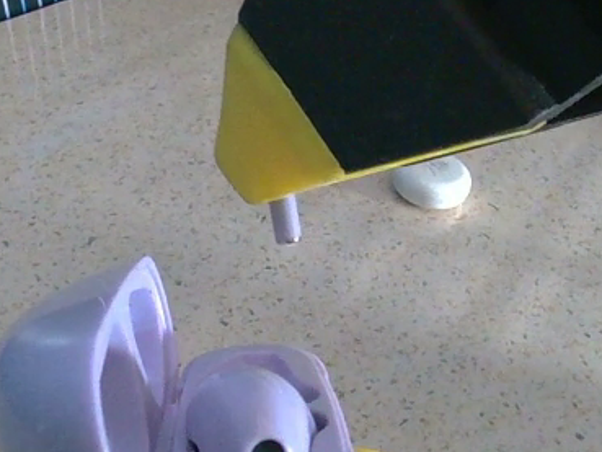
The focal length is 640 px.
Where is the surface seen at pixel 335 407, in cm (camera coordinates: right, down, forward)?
(0.4, 2.1, 7.4)

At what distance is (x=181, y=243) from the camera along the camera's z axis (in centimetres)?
36.3

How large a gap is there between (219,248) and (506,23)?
27.8 cm

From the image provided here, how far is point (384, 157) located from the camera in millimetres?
111

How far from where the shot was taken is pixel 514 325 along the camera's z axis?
13.53 inches

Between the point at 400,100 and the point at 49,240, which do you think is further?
the point at 49,240

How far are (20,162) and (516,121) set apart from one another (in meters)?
0.38

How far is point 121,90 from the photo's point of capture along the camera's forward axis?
49.1 cm

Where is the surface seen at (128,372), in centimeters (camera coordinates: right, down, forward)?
(-1.9, 1.6, 6.8)

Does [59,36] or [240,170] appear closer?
[240,170]

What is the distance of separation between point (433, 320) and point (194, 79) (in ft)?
0.95

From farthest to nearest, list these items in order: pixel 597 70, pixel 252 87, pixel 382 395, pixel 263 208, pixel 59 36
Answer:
pixel 59 36, pixel 263 208, pixel 382 395, pixel 252 87, pixel 597 70

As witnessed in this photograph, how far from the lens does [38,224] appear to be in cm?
36.2

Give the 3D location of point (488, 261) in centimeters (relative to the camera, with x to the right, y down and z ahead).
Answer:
(11.0, 2.1, 38.0)

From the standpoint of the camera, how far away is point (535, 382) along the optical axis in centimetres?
31.5

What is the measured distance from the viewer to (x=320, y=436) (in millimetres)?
67

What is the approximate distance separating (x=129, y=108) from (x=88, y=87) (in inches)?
1.79

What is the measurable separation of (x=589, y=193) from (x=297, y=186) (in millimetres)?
377

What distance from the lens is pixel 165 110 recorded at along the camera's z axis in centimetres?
47.4

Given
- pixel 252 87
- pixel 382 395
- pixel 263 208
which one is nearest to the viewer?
pixel 252 87

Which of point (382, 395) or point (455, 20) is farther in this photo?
point (382, 395)

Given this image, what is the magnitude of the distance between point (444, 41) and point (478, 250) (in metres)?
0.30

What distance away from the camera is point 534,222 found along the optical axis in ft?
1.36
